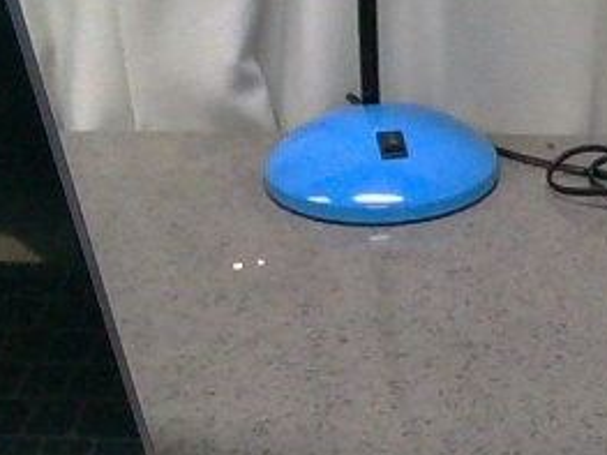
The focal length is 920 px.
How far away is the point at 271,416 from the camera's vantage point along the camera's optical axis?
37.8 centimetres

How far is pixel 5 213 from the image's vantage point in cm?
24.9

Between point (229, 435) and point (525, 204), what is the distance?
24.4 cm

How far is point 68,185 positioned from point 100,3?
451mm

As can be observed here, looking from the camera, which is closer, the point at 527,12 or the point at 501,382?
the point at 501,382

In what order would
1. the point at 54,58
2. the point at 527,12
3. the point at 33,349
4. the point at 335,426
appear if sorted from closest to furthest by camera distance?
the point at 33,349 < the point at 335,426 < the point at 527,12 < the point at 54,58

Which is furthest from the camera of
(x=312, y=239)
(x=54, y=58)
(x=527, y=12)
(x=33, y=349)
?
(x=54, y=58)

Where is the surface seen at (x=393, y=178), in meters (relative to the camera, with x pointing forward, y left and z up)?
(0.524, -0.052, 0.027)

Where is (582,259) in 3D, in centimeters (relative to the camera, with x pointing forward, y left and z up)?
(46.9, -14.7, -1.7)

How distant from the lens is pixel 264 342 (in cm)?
42.8

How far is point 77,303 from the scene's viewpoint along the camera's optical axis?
265 mm

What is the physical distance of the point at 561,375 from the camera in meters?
0.38

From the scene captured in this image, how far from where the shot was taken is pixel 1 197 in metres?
0.25

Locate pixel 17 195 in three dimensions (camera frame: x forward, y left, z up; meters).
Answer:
(0.245, 0.070, 0.007)

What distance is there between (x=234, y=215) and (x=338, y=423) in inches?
8.02

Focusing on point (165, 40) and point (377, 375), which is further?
point (165, 40)

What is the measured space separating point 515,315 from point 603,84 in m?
0.26

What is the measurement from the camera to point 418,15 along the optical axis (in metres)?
0.60

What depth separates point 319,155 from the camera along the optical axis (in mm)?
552

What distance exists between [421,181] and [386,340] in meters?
0.13

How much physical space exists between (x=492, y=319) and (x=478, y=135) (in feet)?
0.63

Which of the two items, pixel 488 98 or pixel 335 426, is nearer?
pixel 335 426

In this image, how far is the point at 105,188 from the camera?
0.59 metres
